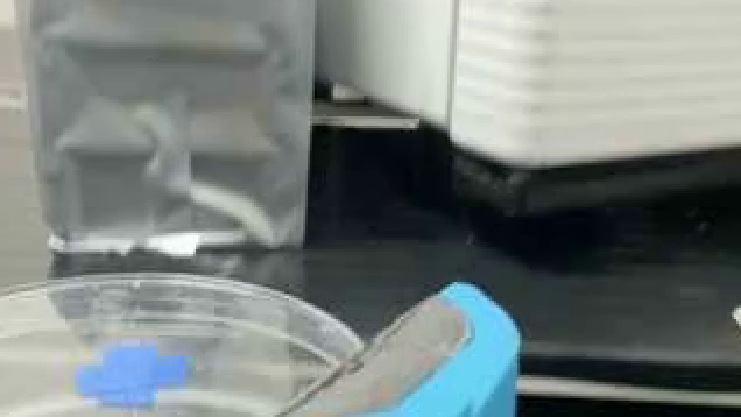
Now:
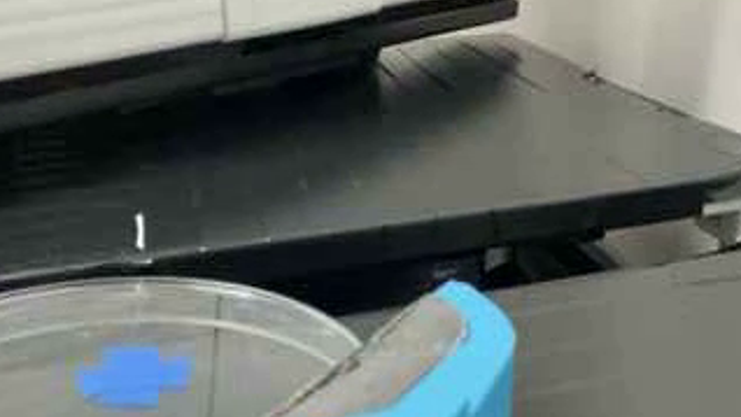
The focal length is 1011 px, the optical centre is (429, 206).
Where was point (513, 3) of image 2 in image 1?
out of view
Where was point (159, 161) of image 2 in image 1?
[727, 253]
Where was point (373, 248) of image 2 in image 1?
out of view
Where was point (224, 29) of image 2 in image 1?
out of view
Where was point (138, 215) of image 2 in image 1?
[738, 312]
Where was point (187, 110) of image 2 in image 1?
[725, 198]
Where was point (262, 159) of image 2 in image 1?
out of view
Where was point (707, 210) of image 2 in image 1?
out of view
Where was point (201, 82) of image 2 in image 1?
out of view
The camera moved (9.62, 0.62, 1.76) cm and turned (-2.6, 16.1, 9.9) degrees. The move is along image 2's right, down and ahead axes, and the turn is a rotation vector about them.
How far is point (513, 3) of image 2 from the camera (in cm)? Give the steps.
Match in image 1: out of view, so can't triangulate
Estimated depth ≈ 52.7 cm
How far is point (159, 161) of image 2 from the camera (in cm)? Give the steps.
Match in image 1: (727, 253)
Lens distortion: small
With the camera's turn undone = (727, 253) rotated by (2.6, -16.1, -9.9) degrees = (436, 180)
Parallax in x = 436 − 159 = 277 px
Pixels from centre = 436 − 429 = 7 px
Depth = (focal length × move right − pixels from centre × move ahead) ÷ parallax = (1011 × 9.62 − 7 × 1.76) ÷ 277 = (9725.82 − 12.32) ÷ 277 = 9713.5 ÷ 277 = 35.1 cm
